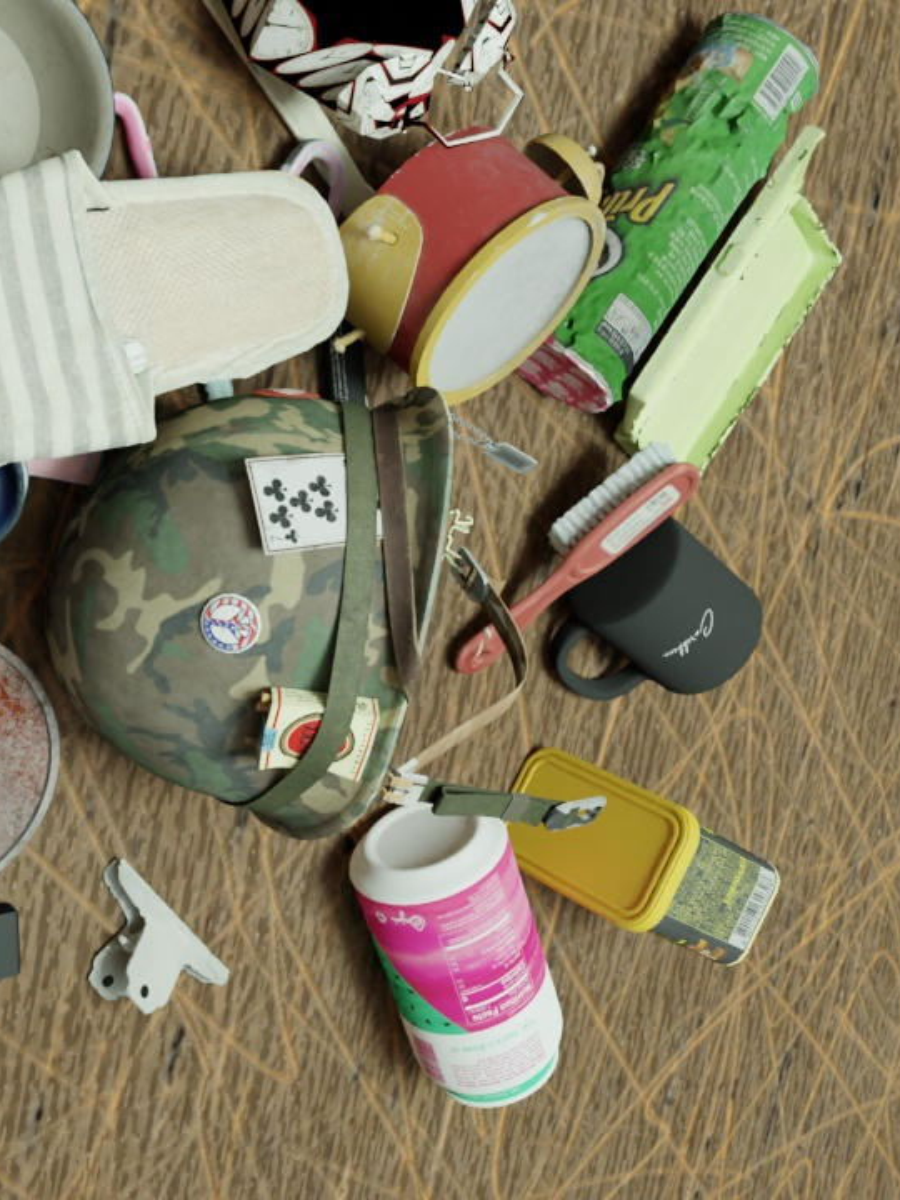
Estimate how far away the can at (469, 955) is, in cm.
85.6
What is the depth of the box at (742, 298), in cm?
87.7
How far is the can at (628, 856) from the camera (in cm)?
88.6
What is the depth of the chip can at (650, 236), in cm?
82.2
